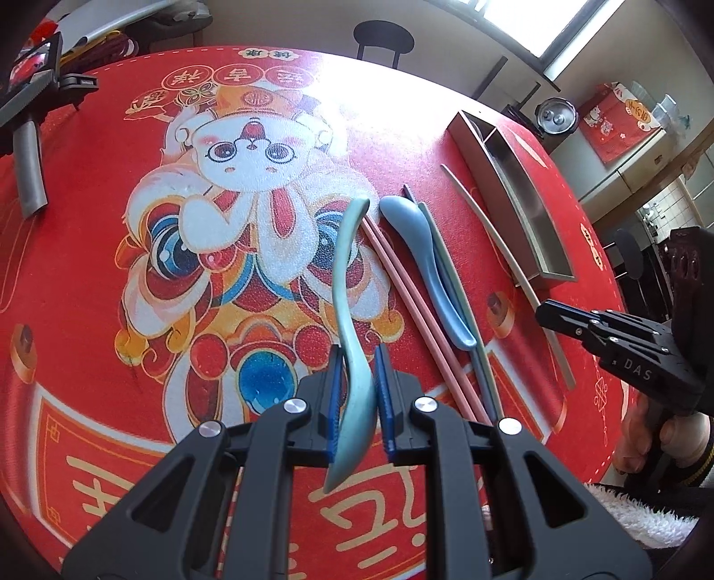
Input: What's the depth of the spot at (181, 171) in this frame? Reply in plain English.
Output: Looks like 0.182 m.
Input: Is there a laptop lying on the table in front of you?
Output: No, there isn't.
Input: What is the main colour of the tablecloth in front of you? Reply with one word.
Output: Red
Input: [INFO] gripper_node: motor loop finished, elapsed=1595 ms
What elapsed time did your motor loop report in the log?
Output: 1595 ms
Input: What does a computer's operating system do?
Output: It manages the computer's hardware and lets other programs run on it.
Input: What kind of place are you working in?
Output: You are indoors, in what looks like a home with a table by a window.
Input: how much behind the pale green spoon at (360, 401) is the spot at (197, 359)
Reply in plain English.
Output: 0.038 m behind.
